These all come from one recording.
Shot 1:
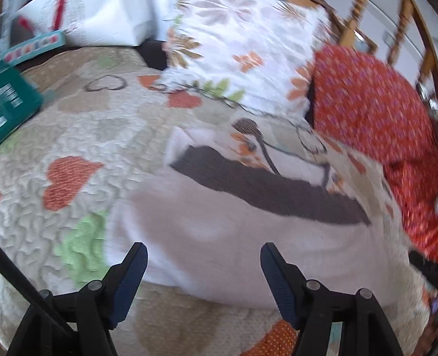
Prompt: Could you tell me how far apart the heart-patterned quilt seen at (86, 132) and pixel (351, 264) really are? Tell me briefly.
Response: About 46.7 cm.

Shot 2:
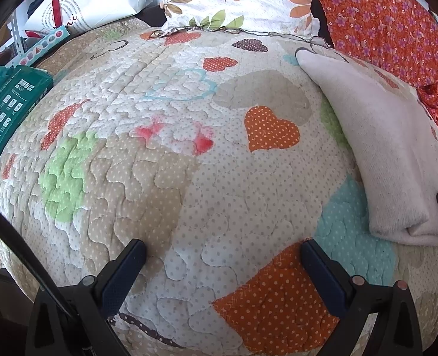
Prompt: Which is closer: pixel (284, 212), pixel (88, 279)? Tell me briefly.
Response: Pixel (88, 279), it seems.

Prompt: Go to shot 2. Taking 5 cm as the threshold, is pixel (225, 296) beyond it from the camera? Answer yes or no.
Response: Yes

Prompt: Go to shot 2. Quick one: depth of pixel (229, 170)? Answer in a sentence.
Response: It's roughly 13.4 cm from the lens.

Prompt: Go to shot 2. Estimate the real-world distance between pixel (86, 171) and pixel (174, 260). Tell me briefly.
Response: Roughly 11.0 cm in a straight line.

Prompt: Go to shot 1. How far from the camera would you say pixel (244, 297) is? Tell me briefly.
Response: About 16.3 cm from the camera.

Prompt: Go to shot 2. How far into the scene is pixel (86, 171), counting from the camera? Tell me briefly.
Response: 13.1 cm from the camera.

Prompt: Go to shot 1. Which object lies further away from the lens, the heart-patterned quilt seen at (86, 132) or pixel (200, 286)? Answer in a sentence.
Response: The more distant is the heart-patterned quilt seen at (86, 132).

